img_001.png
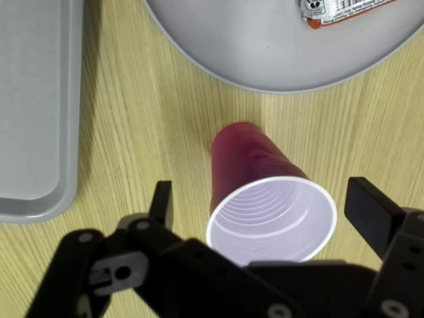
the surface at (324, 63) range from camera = 28.7 cm.
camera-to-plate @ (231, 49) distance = 26.9 cm.
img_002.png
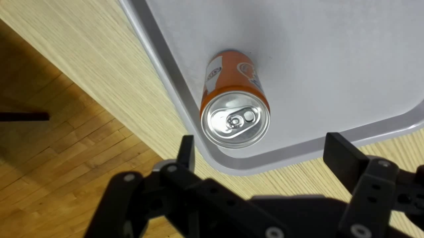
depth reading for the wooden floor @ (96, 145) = 125.3 cm.
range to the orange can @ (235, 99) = 18.1 cm.
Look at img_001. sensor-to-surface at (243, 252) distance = 26.3 cm.
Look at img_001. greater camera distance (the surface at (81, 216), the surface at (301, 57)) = The surface at (81, 216).
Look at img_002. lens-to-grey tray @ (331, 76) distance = 27.7 cm.
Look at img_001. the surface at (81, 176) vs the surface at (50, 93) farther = The surface at (81, 176).
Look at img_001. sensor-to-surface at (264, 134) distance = 30.6 cm.
